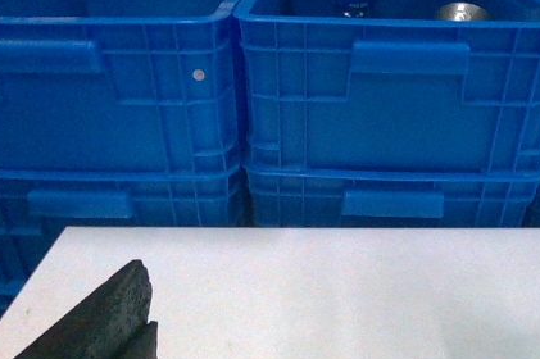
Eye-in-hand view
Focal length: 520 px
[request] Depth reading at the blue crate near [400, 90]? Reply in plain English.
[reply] The blue crate near [400, 90] sits about 48.5 centimeters away.
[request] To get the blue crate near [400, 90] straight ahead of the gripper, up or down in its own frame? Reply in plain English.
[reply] In the gripper frame, the vertical direction toward the blue crate near [400, 90] is down.
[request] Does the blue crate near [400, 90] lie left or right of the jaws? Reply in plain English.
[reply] Looks like right.
